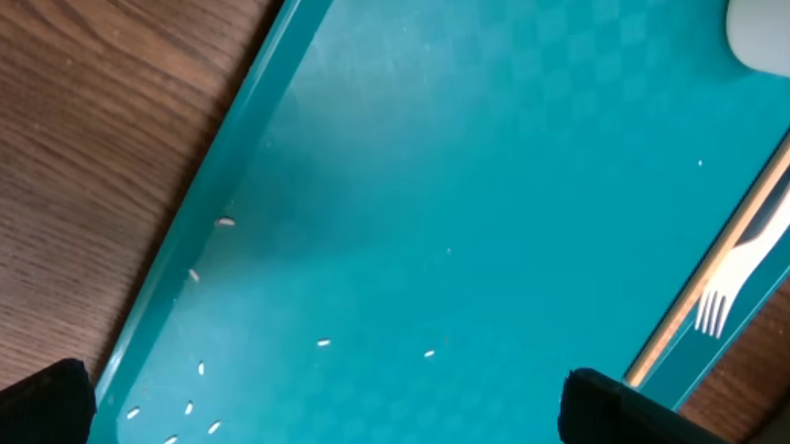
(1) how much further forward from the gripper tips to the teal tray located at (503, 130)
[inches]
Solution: 5.3 inches
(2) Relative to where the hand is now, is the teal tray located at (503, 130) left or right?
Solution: right
